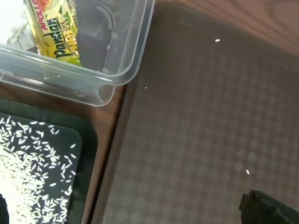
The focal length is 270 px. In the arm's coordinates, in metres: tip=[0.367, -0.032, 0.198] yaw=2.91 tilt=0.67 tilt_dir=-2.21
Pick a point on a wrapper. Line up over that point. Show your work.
Wrapper: at (46, 13)
Where the gripper would land: (65, 170)
Gap right in the image ≈ -0.028 m
Gap up in the image ≈ 0.160 m
Image right, in the arm's axes = (cos(yaw), sin(yaw)) = (cos(2.91), sin(2.91)) = (-0.973, 0.230)
Image up, in the arm's axes = (-sin(yaw), cos(yaw)) = (-0.230, -0.973)
Move = gap right · image right + gap up · image up = -0.028 · (-0.973, 0.230) + 0.160 · (-0.230, -0.973) = (-0.010, -0.162) m
Goal = tip + move = (0.367, -0.032) + (-0.010, -0.162) = (0.357, -0.194) m
Distance to move = √((-0.010)² + (-0.162)²) = 0.162 m
Lined up to begin with (within 0.02 m)? 0.162 ≥ 0.02, so no
